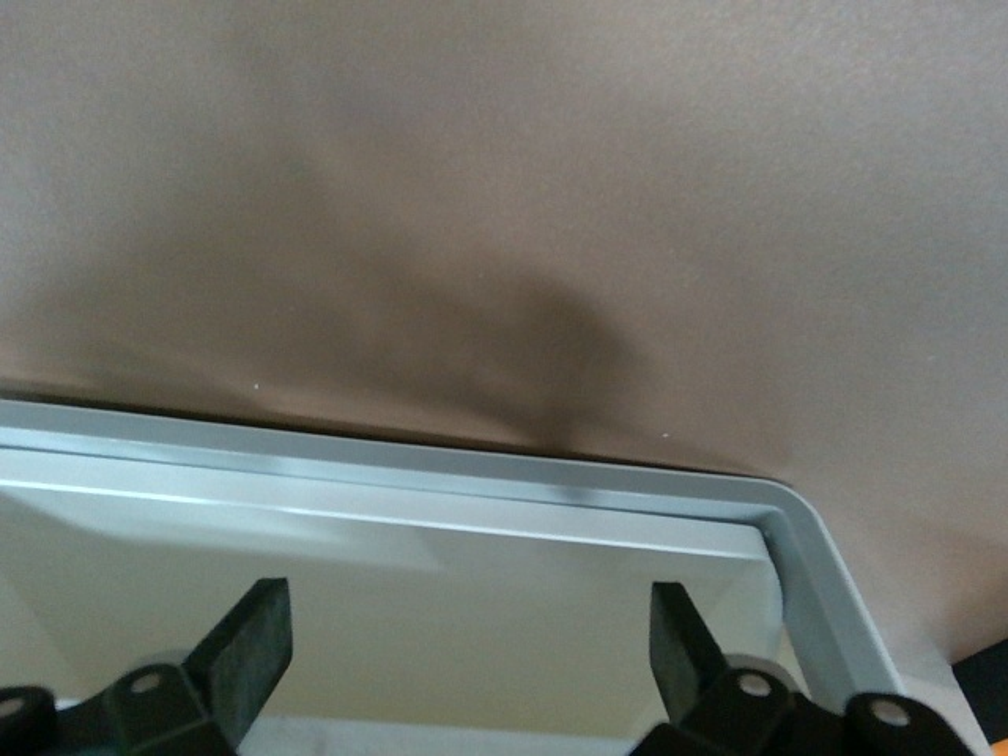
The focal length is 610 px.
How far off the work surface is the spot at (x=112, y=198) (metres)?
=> approx. 0.000 m
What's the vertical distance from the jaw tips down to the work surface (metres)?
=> approx. 0.049 m
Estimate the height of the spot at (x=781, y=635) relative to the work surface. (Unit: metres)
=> approx. 0.042 m
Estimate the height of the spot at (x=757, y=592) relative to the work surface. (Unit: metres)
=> approx. 0.030 m
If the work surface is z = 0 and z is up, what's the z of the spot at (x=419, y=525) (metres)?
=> approx. 0.027 m
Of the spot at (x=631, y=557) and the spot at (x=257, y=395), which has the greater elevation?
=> the spot at (x=631, y=557)
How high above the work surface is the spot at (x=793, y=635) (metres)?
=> approx. 0.044 m
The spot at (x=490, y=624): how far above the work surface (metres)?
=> approx. 0.026 m
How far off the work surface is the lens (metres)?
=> approx. 0.135 m
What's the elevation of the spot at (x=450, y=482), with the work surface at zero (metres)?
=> approx. 0.015 m
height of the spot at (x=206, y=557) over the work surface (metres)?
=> approx. 0.028 m
